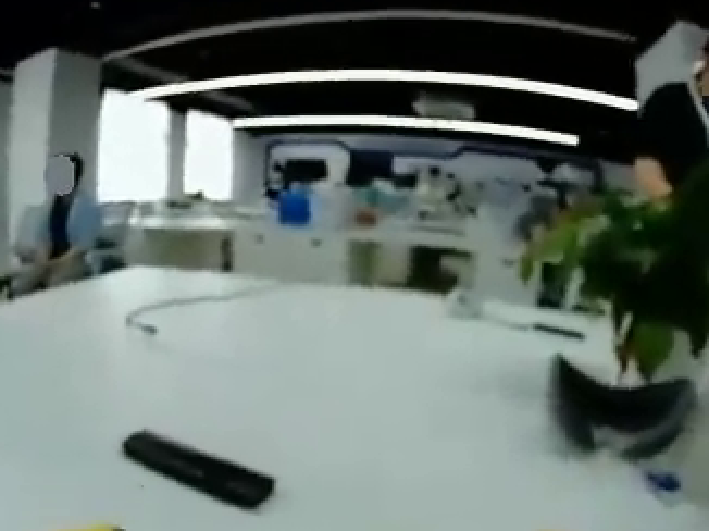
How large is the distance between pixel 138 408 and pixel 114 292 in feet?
2.070

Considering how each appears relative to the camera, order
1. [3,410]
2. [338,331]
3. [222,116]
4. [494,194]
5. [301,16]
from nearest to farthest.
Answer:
[3,410] < [338,331] < [301,16] < [494,194] < [222,116]

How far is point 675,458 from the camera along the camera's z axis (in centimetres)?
34.3

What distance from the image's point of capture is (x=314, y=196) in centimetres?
356.7

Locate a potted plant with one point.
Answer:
[694,277]

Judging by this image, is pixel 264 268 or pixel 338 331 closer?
pixel 338 331

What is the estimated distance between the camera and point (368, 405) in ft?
1.676

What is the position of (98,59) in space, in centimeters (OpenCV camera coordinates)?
(-239.1, -206.7, 363.9)

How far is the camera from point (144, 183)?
4.821 m

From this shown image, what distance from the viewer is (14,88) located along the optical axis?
10.405 ft

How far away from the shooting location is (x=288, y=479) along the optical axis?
13.93 inches

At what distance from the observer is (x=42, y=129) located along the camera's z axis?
3.169 metres

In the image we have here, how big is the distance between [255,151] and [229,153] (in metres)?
0.316

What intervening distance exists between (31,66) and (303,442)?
14.433ft

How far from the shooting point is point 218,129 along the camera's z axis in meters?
5.164

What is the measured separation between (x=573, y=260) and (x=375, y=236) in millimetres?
2363

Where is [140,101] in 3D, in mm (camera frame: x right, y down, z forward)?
(-2405, -1956, 4664)

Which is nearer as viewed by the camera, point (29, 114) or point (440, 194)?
point (29, 114)
